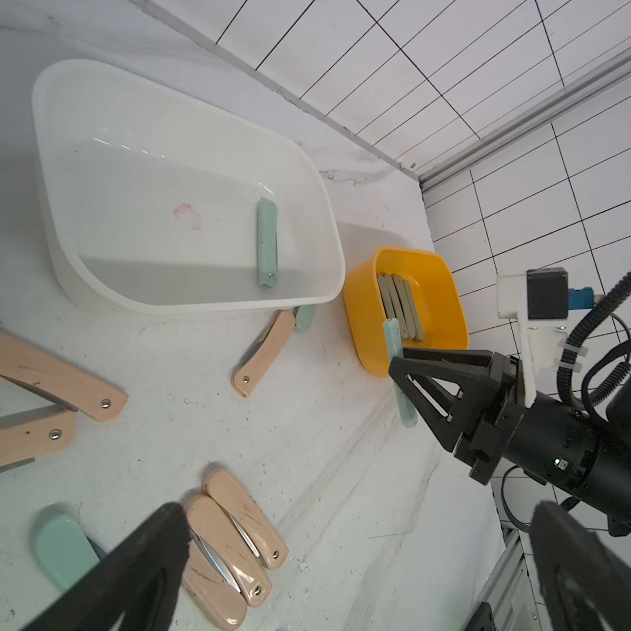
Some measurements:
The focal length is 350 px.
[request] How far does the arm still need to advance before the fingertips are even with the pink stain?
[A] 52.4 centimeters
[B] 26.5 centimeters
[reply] [B]
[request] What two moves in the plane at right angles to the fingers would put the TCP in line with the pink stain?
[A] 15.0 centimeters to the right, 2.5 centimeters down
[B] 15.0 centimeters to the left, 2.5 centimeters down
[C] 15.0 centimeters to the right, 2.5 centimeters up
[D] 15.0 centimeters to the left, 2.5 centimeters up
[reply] [D]
